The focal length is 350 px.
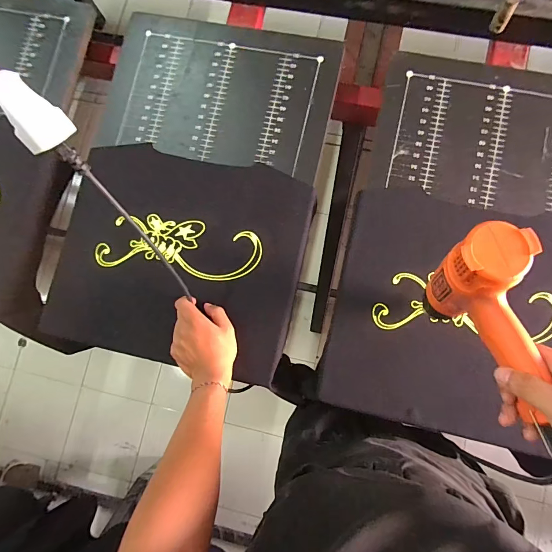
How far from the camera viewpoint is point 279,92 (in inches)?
24.39

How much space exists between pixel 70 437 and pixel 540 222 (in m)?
1.835

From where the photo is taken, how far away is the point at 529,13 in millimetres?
579

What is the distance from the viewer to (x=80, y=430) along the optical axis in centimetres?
154.1

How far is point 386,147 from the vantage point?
1.896 ft

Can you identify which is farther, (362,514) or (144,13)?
(144,13)

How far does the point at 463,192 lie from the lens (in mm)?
548

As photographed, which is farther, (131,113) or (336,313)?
(131,113)

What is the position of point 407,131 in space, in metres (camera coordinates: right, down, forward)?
(0.222, -0.241, 0.577)

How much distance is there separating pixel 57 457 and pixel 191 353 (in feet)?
4.829

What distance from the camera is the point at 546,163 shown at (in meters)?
0.535

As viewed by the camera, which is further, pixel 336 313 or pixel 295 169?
pixel 295 169

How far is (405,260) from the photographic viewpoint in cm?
53.8

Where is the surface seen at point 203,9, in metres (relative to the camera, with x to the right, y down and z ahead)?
(-0.132, -0.492, 0.682)

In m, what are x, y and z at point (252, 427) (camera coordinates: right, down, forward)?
(-0.090, 0.601, 1.345)

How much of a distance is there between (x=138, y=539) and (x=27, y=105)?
410 mm

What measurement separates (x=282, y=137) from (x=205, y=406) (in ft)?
1.472

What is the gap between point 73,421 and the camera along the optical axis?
1554 mm

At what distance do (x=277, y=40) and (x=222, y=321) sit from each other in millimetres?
519

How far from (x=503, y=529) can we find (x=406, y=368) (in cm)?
22.3

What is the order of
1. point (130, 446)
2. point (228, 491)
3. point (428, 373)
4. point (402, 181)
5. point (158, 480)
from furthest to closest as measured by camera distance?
point (130, 446)
point (228, 491)
point (402, 181)
point (428, 373)
point (158, 480)

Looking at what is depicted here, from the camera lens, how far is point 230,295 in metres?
0.568

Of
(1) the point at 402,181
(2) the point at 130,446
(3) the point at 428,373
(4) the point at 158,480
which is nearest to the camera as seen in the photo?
(4) the point at 158,480
